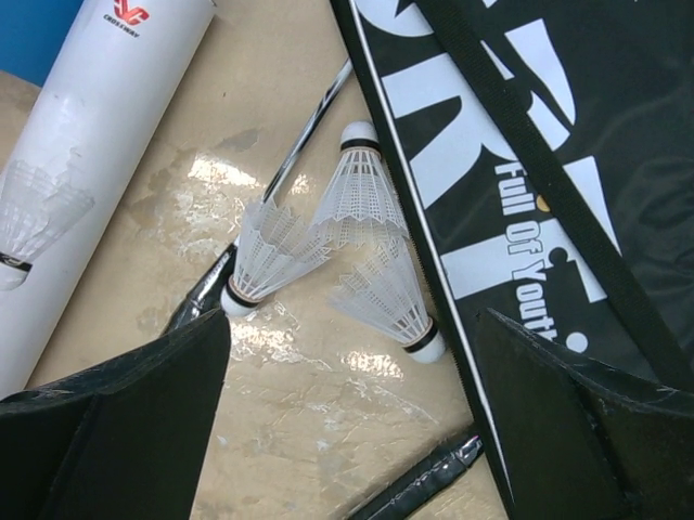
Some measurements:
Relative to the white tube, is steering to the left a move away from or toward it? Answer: toward
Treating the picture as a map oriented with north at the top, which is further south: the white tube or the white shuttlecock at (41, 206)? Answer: the white shuttlecock
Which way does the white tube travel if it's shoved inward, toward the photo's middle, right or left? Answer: right
